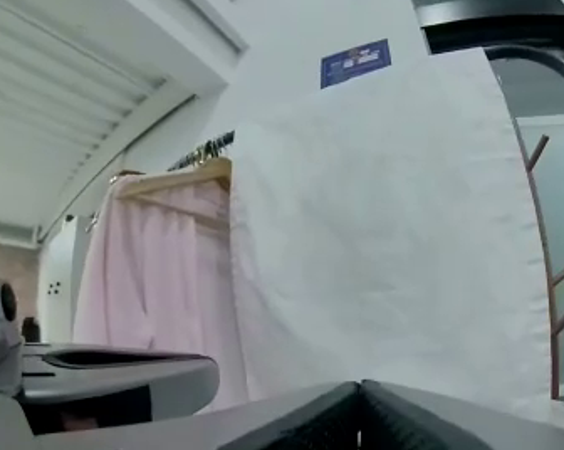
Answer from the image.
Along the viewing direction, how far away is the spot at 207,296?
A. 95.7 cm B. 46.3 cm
B

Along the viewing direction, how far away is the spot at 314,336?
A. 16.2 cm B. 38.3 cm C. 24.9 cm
B

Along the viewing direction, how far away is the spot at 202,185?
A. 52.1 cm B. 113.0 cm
A

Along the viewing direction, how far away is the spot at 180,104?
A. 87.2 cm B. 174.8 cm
B

